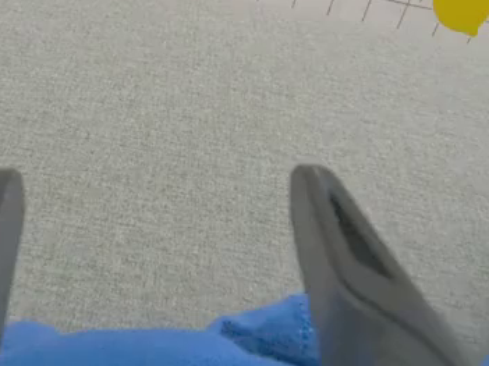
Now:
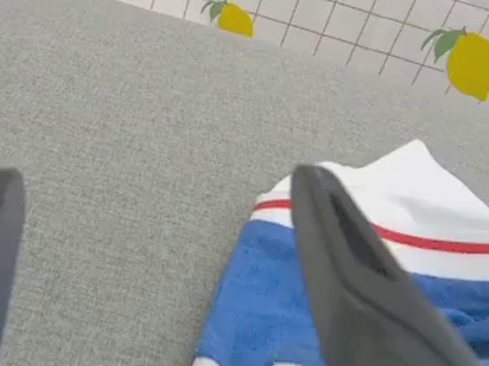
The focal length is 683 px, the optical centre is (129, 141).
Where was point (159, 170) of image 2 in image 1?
[110, 161]
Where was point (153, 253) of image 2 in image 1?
[104, 266]
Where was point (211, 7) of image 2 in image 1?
out of view
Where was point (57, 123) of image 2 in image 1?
out of view
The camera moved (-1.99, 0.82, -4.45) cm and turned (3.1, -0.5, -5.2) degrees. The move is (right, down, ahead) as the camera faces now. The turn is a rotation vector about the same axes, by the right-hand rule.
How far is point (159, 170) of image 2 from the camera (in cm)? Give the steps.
Same point in image 1: (110, 161)
Lens distortion: small
Corrected for the turn = (110, 161) rotated by (-3.1, 0.5, 5.2) degrees = (112, 196)
Disparity in x = 112 - 159 = -47 px
Pixels from centre = 112 - 129 = -17 px
Depth = (focal length * move right - pixels from centre * move ahead) / disparity = (683 * (-1.99) - (-17) * (-4.45)) / (-47) = (-1359.17 - 75.65) / (-47) = -1434.82 / (-47) = 30.5 cm
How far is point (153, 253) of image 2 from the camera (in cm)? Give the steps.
Same point in image 1: (104, 266)
Lens distortion: small
Corrected for the turn = (104, 266) rotated by (-3.1, 0.5, 5.2) degrees = (97, 302)
Disparity in x = 97 - 153 = -56 px
Pixels from centre = 97 - 129 = -32 px
Depth = (focal length * move right - pixels from centre * move ahead) / disparity = (683 * (-1.99) - (-32) * (-4.45)) / (-56) = (-1359.17 - 142.4) / (-56) = -1501.57 / (-56) = 26.8 cm
